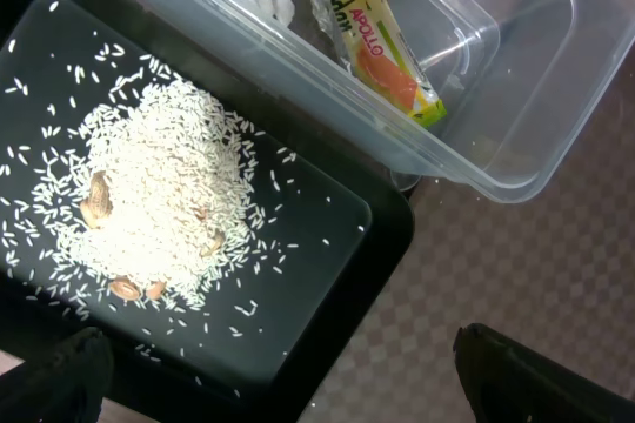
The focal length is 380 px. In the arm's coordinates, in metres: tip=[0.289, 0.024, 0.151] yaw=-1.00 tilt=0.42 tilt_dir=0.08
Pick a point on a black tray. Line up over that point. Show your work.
Black tray: pixel (309, 327)
Where the gripper would land: (228, 243)
Error right in the image ~ 0.056 m
Error up in the image ~ -0.061 m
Image right, in the arm's axes = (cos(yaw), sin(yaw)) = (cos(-1.00), sin(-1.00)) = (0.540, -0.841)
Image up, in the arm's axes = (-sin(yaw), cos(yaw)) = (0.841, 0.540)
Move = error right * image right + error up * image up = 0.056 * (0.540, -0.841) + (-0.061) * (0.841, 0.540) = (-0.021, -0.080) m
Goal = tip + move = (0.289, 0.024) + (-0.021, -0.080) = (0.268, -0.056) m
Distance to move = sqrt((-0.021)**2 + (-0.080)**2) = 0.083 m
Already lined up (within 0.02 m)? 0.083 >= 0.02, so no
